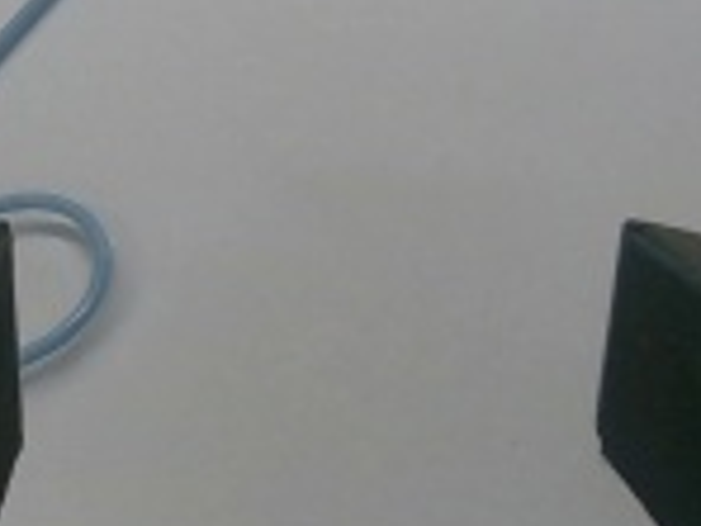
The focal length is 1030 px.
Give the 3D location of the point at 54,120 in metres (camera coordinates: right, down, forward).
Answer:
(-0.081, -0.039, 0.274)

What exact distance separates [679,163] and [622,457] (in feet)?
0.50

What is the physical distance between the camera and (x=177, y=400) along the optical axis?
0.716 feet

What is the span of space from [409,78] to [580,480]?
0.11 metres

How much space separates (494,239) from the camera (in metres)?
0.23

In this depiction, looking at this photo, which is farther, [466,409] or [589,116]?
[589,116]

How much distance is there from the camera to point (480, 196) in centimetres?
24.2

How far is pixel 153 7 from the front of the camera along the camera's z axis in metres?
0.30

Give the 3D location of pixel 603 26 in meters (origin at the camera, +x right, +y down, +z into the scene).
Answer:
(0.063, -0.060, 0.270)

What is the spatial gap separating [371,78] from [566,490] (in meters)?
0.12

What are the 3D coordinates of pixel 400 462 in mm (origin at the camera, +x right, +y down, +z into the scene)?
(9, 39, 205)

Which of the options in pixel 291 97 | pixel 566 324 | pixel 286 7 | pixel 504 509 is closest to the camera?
pixel 504 509

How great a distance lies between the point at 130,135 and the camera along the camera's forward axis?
0.875 feet

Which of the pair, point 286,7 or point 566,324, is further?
point 286,7

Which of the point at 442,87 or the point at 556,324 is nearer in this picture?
the point at 556,324

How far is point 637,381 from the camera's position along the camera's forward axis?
0.10 m

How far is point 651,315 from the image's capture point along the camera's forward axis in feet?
0.31

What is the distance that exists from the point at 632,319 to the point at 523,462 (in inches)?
4.30

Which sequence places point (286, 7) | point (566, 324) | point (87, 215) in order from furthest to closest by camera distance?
point (286, 7) > point (87, 215) > point (566, 324)

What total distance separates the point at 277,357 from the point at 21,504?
0.203 feet

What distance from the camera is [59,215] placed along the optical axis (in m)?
0.25

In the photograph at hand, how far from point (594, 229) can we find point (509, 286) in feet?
0.08

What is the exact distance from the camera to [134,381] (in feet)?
0.73
